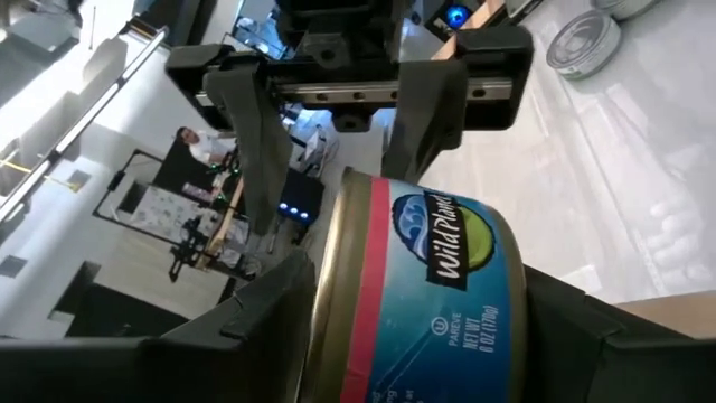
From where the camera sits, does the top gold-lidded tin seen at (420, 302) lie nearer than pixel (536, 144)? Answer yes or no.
yes

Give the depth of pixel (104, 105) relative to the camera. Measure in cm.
approximately 350.6 centimeters

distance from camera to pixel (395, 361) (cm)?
approximately 7.2 centimeters

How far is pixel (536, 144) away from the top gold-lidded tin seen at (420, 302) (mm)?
approximately 510 millimeters

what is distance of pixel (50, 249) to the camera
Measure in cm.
approximately 324.1 centimeters

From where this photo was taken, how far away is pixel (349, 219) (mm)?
approximately 85 millimeters

